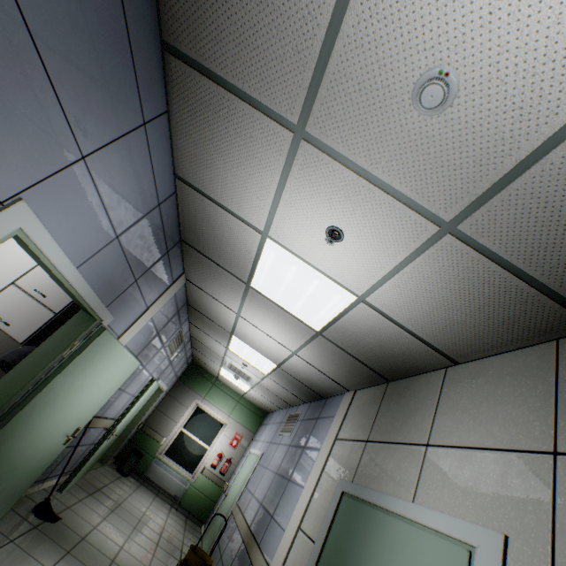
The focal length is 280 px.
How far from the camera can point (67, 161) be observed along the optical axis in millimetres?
1624

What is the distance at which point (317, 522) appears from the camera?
9.48 ft

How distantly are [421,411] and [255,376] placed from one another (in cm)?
435

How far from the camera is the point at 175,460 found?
8.20 m

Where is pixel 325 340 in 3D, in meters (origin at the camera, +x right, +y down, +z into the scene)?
(0.50, 0.67, 3.34)

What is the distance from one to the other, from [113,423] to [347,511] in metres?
4.81

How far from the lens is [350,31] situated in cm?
119

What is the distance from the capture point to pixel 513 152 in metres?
1.20

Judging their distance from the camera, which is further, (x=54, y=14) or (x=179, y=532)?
(x=179, y=532)

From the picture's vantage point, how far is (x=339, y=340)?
3180 millimetres

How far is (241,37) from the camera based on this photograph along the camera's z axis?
4.67ft

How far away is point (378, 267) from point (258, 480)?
17.9 feet

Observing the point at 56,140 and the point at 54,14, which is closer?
the point at 54,14

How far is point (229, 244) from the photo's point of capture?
291 centimetres

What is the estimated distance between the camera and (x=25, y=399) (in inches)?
98.8

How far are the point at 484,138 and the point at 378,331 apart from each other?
5.86ft

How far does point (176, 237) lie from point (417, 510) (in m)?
3.29

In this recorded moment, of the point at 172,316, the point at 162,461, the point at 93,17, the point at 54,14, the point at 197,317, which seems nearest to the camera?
the point at 54,14

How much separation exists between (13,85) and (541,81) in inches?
82.6

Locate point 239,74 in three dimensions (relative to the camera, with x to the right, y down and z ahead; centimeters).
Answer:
(-24, -115, 157)

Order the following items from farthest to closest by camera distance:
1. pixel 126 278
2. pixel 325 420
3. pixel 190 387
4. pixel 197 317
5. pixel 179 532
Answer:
pixel 190 387, pixel 179 532, pixel 197 317, pixel 325 420, pixel 126 278

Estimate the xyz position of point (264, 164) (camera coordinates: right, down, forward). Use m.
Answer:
(-0.12, -0.81, 1.93)

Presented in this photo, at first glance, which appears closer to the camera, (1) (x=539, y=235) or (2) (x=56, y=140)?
(1) (x=539, y=235)
